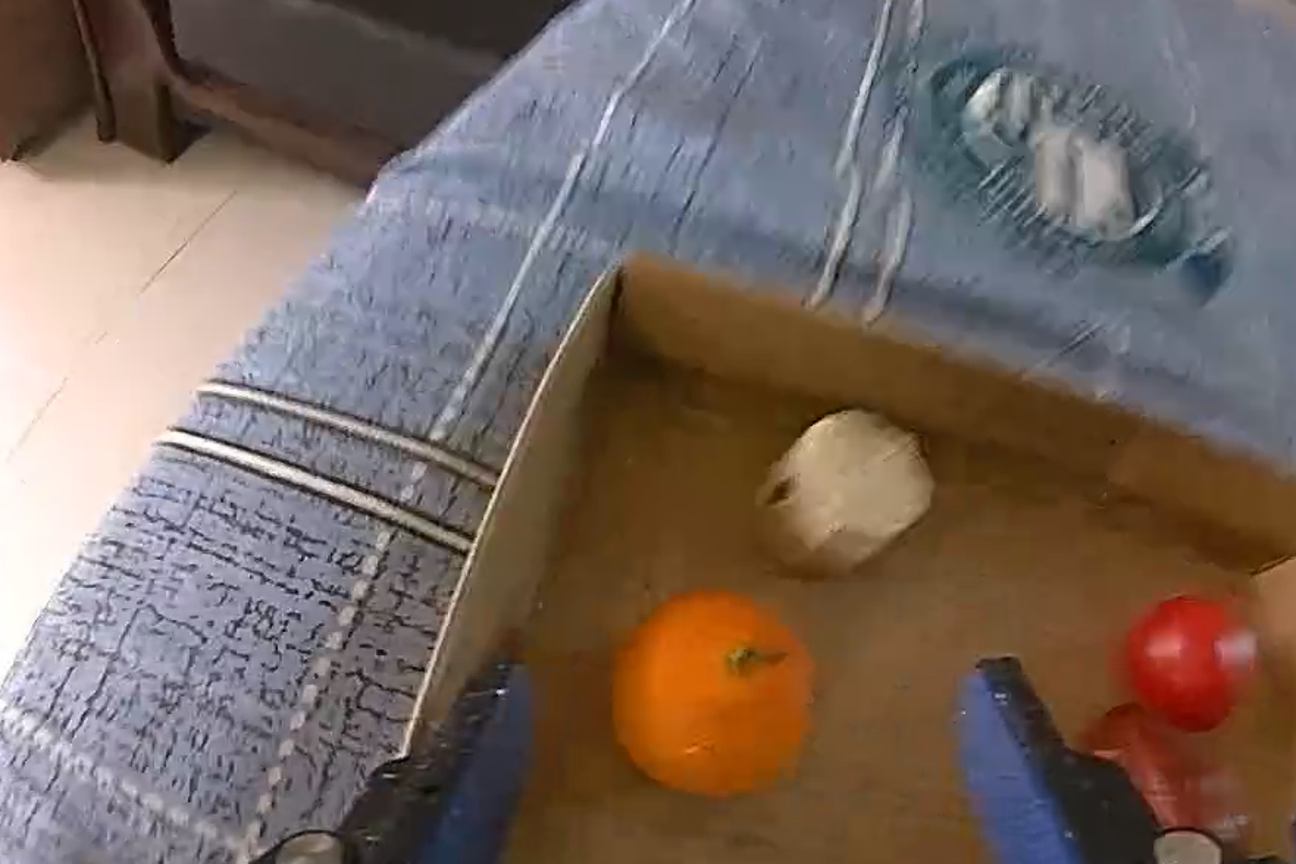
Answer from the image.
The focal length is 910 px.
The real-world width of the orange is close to 0.035 m.
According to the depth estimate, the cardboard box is 0.155 m from the camera.
